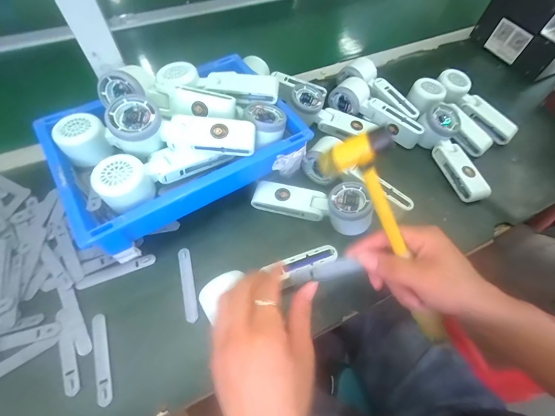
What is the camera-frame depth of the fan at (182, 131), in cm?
35.3
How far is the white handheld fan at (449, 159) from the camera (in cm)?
48.1
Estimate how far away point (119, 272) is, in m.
0.371
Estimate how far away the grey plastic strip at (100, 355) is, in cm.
32.5
